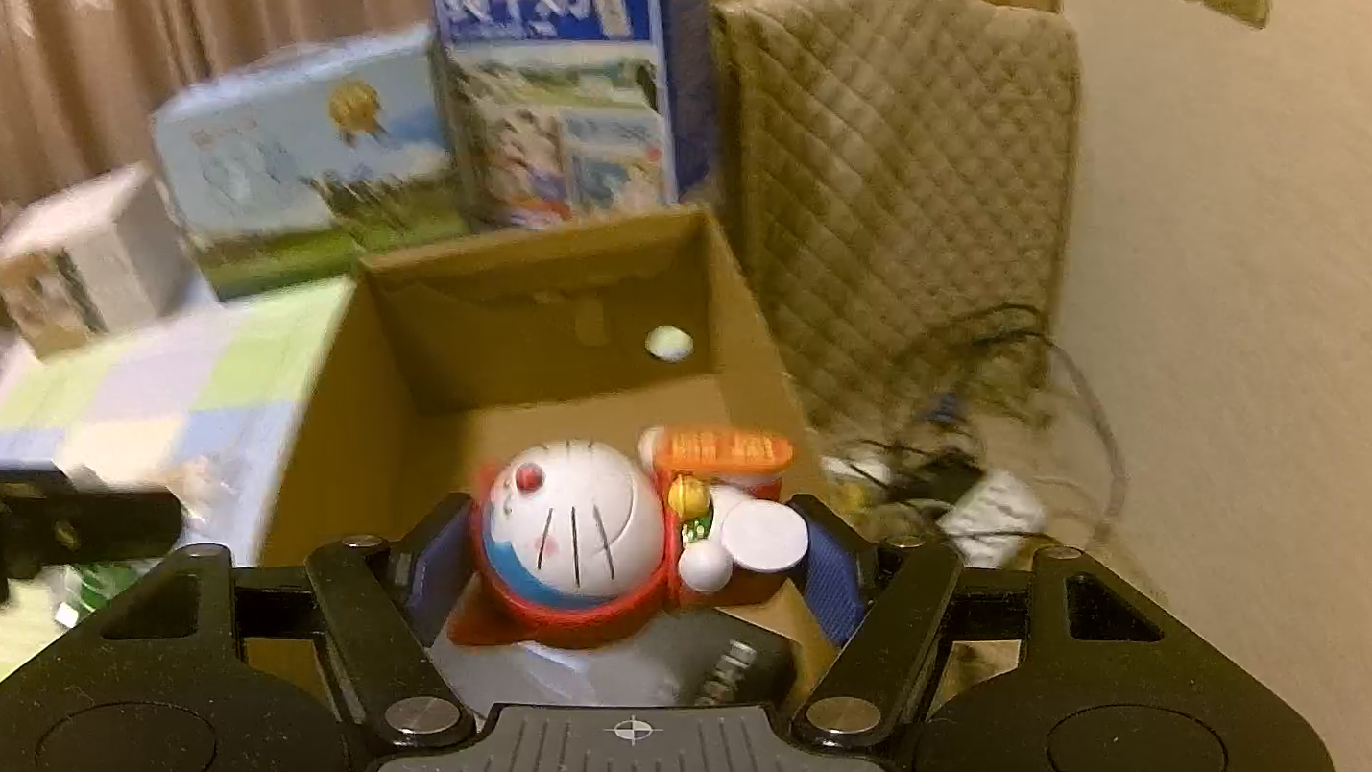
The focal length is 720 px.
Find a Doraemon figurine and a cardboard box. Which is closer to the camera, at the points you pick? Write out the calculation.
Doraemon figurine: pixel (572, 514), depth ≈ 11.7 cm
Cardboard box: pixel (572, 37), depth ≈ 53.0 cm
Comparison: 11.7 < 53.0
Closer to the camera: Doraemon figurine
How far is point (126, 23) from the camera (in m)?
1.20
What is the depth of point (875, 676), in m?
0.06
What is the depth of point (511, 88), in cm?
58.4
